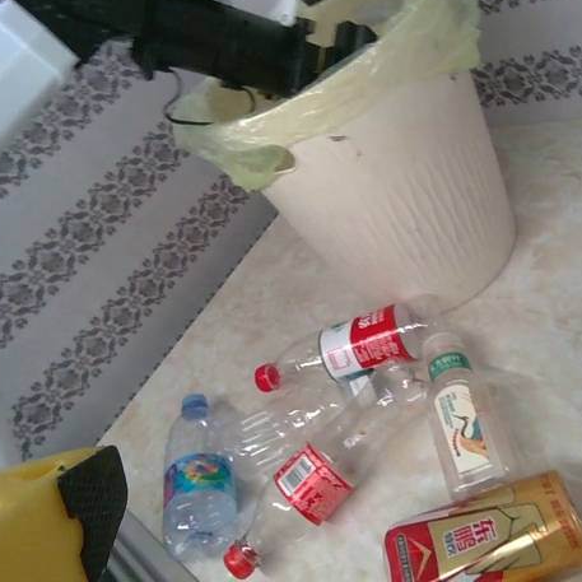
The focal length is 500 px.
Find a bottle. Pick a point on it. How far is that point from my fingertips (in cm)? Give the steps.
Where the fingertips would meet: pixel (370, 471), depth ≈ 9.3 cm
Bottle: pixel (198, 483), depth ≈ 49.0 cm
Forward = object depth − fingertip depth = 49.0 − 9.3 = 39.7 cm
Right of the fingertips ≈ -16.7 cm
Down from the fingertips ≈ 16.3 cm
Distance = √(forward² + right² + down²) = √(39.7² + (-16.7)² + 16.3²) = 46.1 cm
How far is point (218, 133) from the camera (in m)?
0.410
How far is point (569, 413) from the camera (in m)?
0.429
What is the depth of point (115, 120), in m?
0.752
